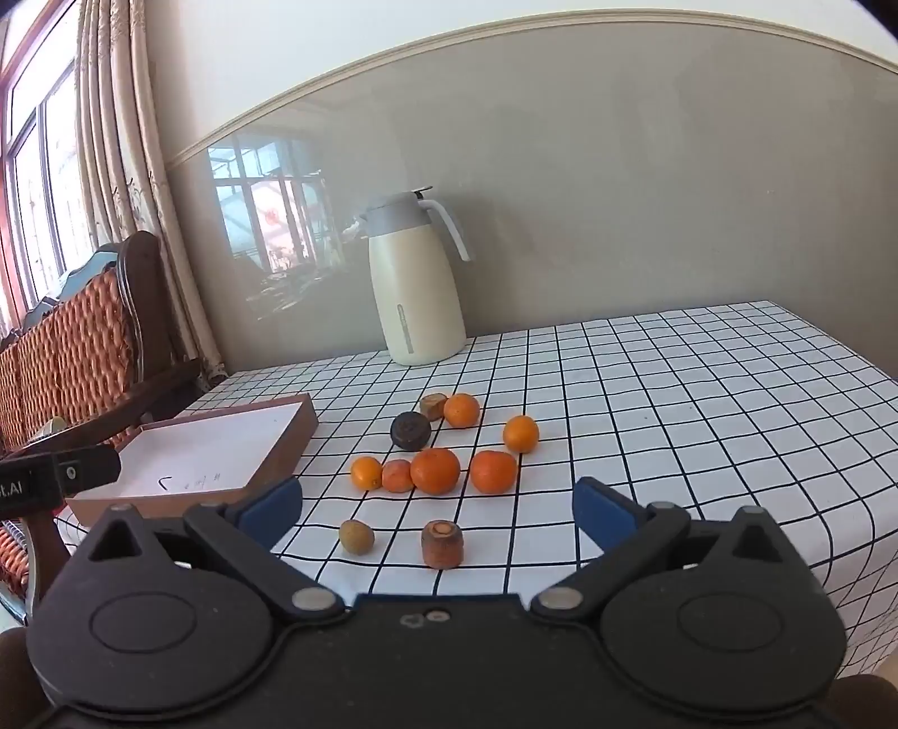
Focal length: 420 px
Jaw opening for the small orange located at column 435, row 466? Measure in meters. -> 0.046 m wide.
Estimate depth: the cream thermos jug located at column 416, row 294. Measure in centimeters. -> I'd estimate 62.2 cm.
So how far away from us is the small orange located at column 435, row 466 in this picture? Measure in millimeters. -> Estimated at 381 mm.
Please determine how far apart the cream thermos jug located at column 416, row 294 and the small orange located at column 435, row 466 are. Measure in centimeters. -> The distance is about 32.1 cm.
